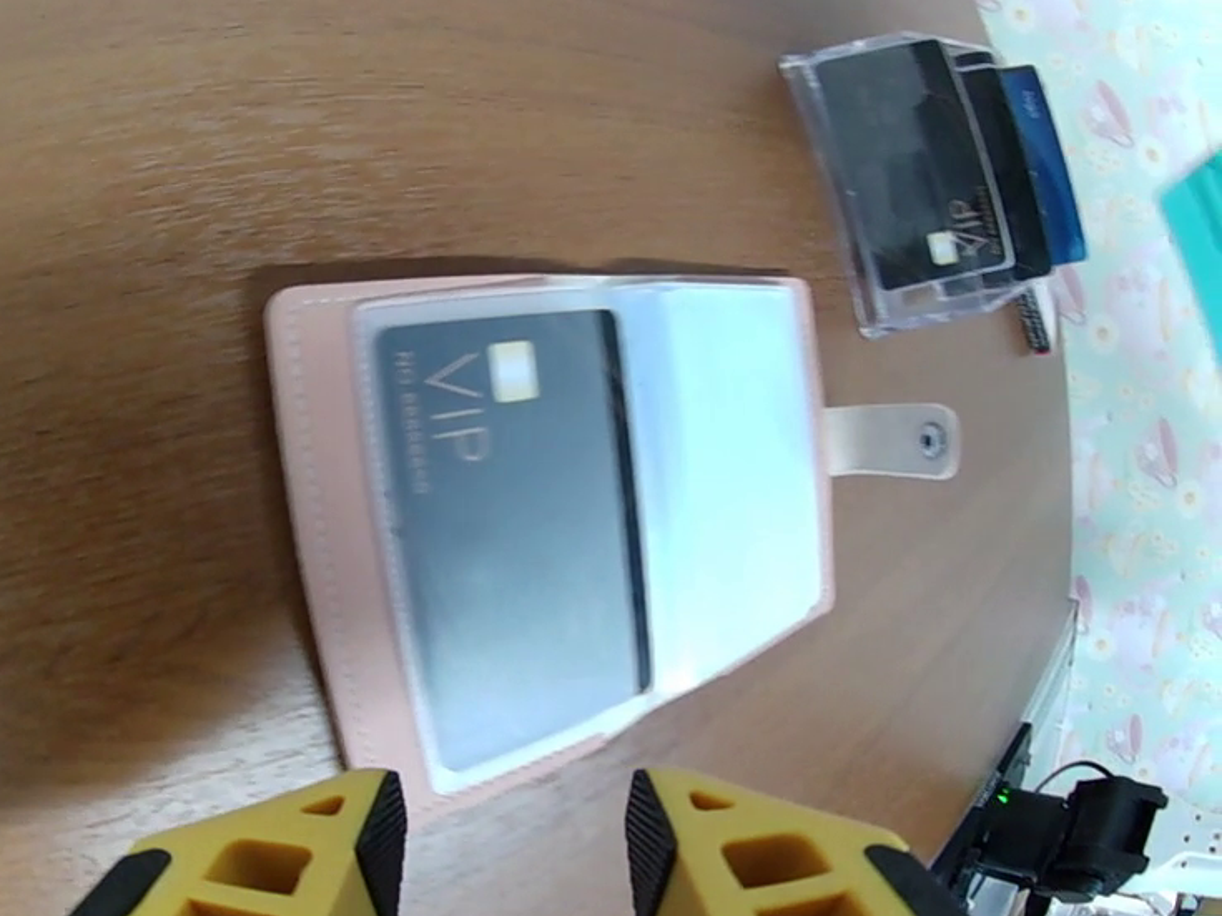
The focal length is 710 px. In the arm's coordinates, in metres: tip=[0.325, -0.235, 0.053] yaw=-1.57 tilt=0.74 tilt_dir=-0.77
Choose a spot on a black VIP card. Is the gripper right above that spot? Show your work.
Black VIP card: at (516, 534)
Where the gripper would land: (427, 706)
Gap right in the picture: about 0.018 m
Gap up in the picture: about 0.031 m
Picture right, in the arm's axes = (cos(yaw), sin(yaw)) = (cos(-1.57), sin(-1.57)) = (0.001, -1.000)
Picture up, in the arm's axes = (-sin(yaw), cos(yaw)) = (1.000, 0.001)
Move = gap right * picture right + gap up * picture up = 0.018 * (0.001, -1.000) + 0.031 * (1.000, 0.001) = (0.031, -0.018) m
Goal = tip + move = (0.325, -0.235) + (0.031, -0.018) = (0.356, -0.253) m
Length of the move = sqrt(0.031^2 + (-0.018)^2) = 0.036 m
Lined up (within 0.02 m)? 0.036 >= 0.02, so no
